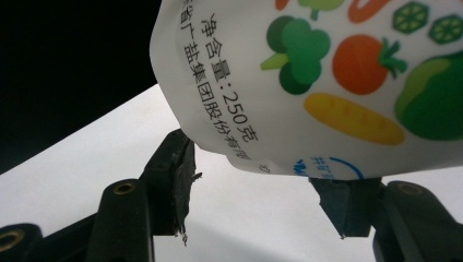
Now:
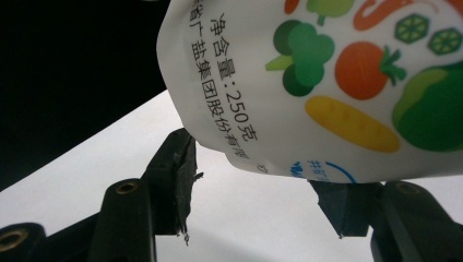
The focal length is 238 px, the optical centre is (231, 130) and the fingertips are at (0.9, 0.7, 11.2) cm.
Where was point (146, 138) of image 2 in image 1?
[143, 126]
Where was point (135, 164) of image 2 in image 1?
[132, 152]
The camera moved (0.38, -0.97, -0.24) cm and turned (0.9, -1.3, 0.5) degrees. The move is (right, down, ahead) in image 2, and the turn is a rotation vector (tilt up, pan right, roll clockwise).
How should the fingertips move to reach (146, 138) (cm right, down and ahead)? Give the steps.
Same point in image 1: (143, 126)
Lens distortion: small
With the camera's turn undone = (143, 126) rotated by (-0.9, 1.3, -0.5) degrees = (149, 130)
Disparity in y = 130 - 138 = -8 px, too small to triangulate
Depth ≈ 34.8 cm
Right of the camera = (x - centre x) * depth / focal length = (146 - 231) * 34.8 / 238 = -12.4 cm
Down from the camera = (y - centre y) * depth / focal length = (138 - 130) * 34.8 / 238 = 1.2 cm
From the fingertips = (right, down, depth) - fingertips = (-12.4, 1.2, 34.8) - (0.9, 0.7, 11.2) = (-13.3, 0.5, 23.6) cm
Between the fingers? no
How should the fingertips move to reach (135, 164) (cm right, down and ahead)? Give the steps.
Same point in image 1: (132, 152)
Lens distortion: small
With the camera's turn undone = (132, 152) rotated by (-0.9, 1.3, -0.5) degrees = (138, 156)
Disparity in y = 156 - 164 = -8 px, too small to triangulate
Depth ≈ 29.5 cm
Right of the camera = (x - centre x) * depth / focal length = (135 - 231) * 29.5 / 238 = -11.9 cm
Down from the camera = (y - centre y) * depth / focal length = (164 - 130) * 29.5 / 238 = 4.2 cm
From the fingertips = (right, down, depth) - fingertips = (-11.9, 4.2, 29.5) - (0.9, 0.7, 11.2) = (-12.8, 3.5, 18.3) cm
Between the fingers? no
